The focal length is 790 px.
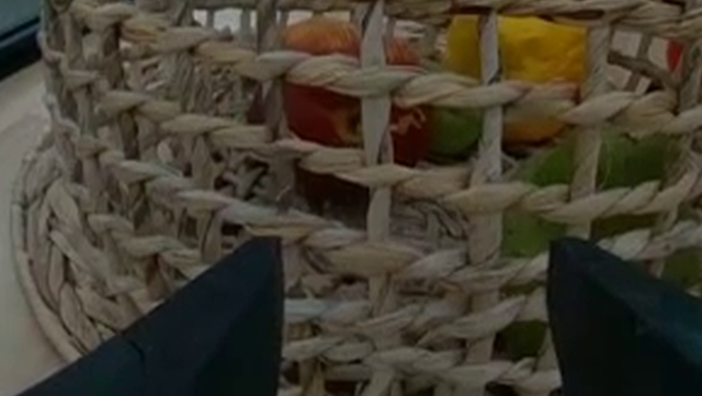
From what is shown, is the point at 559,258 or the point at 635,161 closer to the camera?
the point at 559,258

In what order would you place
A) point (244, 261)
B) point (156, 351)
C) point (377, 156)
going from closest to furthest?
point (156, 351)
point (244, 261)
point (377, 156)

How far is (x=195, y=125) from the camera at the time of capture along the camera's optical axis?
8.15 inches

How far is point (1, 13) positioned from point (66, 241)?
2661mm

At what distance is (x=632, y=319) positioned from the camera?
8.2cm

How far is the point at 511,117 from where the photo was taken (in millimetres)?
193

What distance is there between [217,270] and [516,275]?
0.407 feet

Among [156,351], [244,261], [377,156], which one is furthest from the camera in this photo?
[377,156]

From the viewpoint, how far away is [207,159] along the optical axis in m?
0.214

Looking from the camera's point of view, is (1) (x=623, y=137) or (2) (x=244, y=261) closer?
(2) (x=244, y=261)

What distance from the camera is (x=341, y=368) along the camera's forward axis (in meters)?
0.226

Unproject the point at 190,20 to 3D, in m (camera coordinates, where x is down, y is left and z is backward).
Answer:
(-0.047, 0.042, -0.204)

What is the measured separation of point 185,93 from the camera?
0.688 ft

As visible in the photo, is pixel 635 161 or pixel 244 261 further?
pixel 635 161

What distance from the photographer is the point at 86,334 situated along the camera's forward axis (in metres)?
0.290

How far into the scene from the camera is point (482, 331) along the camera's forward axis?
209mm

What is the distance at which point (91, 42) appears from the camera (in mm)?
230

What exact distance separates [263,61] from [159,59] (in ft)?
0.150

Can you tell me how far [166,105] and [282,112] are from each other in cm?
3.6

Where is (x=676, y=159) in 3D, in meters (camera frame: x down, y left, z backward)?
(-0.010, -0.084, -0.202)

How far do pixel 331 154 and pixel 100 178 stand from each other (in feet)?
0.284

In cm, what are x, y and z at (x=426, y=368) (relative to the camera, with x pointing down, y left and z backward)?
(4.5, -2.0, -21.6)
